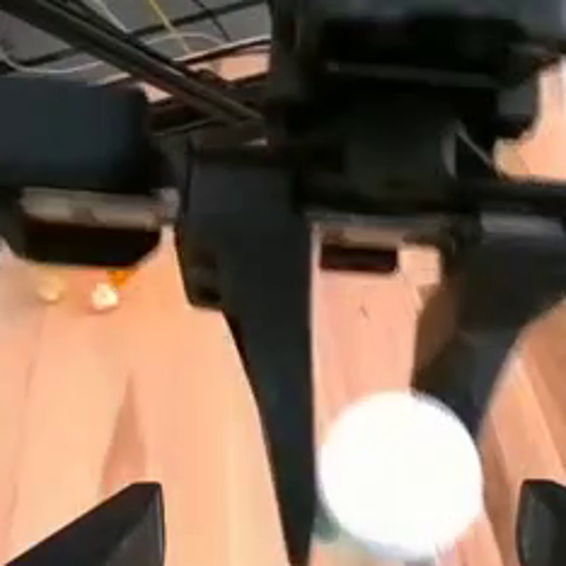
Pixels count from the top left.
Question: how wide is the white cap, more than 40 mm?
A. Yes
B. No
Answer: B

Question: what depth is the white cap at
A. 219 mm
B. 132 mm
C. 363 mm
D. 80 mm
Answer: B

